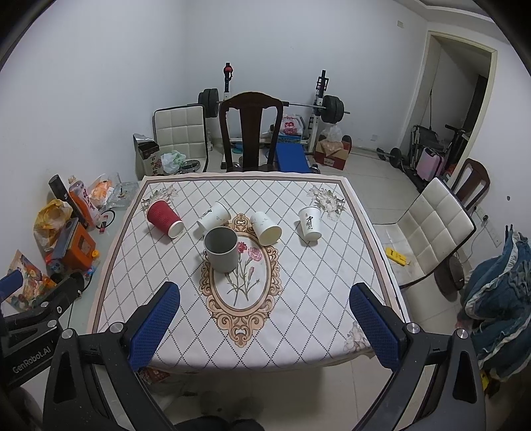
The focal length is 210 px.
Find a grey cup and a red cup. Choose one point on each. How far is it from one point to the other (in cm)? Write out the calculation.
Grey cup: at (220, 240), depth ~ 53.1 cm
Red cup: at (165, 219), depth ~ 57.3 cm
Offset across the image ~ 19.5 cm
Depth offset = 57.3 - 53.1 = 4.2 cm
Total distance = sqrt(offset across the image**2 + depth offset**2) = sqrt(19.5**2 + 4.2**2) = 19.9 cm
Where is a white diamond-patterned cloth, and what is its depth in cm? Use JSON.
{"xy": [310, 327], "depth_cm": 45.7}
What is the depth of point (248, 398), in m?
0.833
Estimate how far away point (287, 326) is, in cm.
45.6
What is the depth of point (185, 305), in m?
0.472
